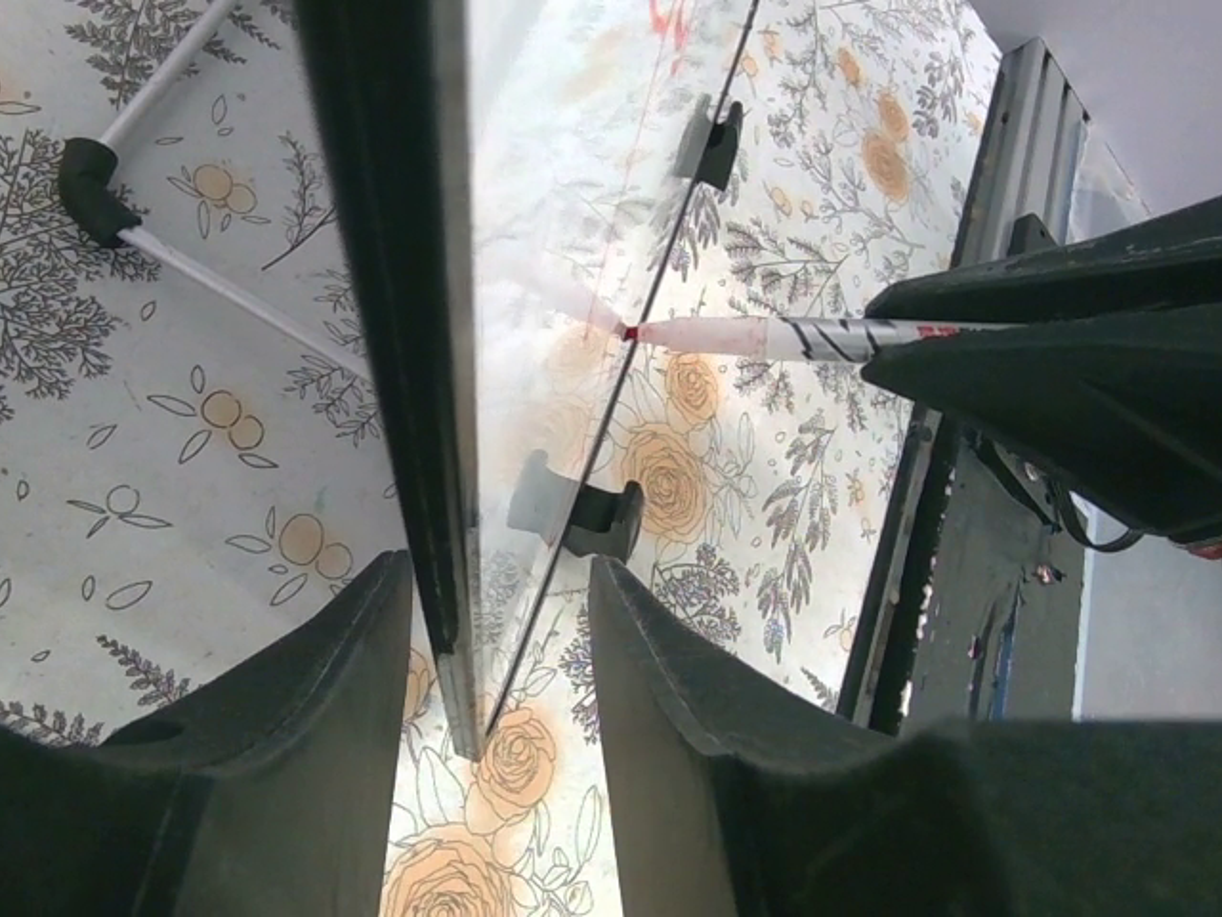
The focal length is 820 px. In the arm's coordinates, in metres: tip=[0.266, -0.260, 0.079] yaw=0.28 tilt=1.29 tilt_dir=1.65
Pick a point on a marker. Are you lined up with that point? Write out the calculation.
Marker: pixel (762, 339)
Going straight down, the gripper lands at: (354, 623)
Error right in the picture ≈ 0.057 m
Error up in the picture ≈ 0.056 m
Picture right, in the arm's axes = (cos(yaw), sin(yaw)) = (cos(0.28), sin(0.28)) = (0.961, 0.276)
Picture up, in the arm's axes = (-sin(yaw), cos(yaw)) = (-0.276, 0.961)
Move = error right * picture right + error up * picture up = 0.057 * (0.961, 0.276) + 0.056 * (-0.276, 0.961) = (0.039, 0.070) m
New position = tip + move = (0.266, -0.260) + (0.039, 0.070) = (0.305, -0.190) m
Length of the move = sqrt(0.039^2 + 0.070^2) = 0.080 m
Lined up (within 0.02 m)? 0.080 >= 0.02, so no
